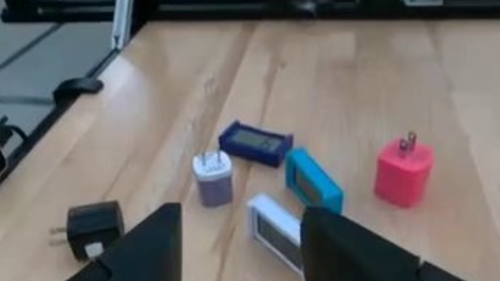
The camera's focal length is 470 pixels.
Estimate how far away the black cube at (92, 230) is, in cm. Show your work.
Physical size ≈ 4.1 cm
Opposite edges: (66, 235), (123, 226)
Size in the image = √((123 − 66)² + (235 − 226)²) = 58 px
Distance from the camera = focal length × physical size / size in the image = 470 × 4.1 / 58 = 33.2 cm
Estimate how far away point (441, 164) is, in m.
0.398
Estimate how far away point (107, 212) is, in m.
0.347
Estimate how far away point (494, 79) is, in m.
0.503
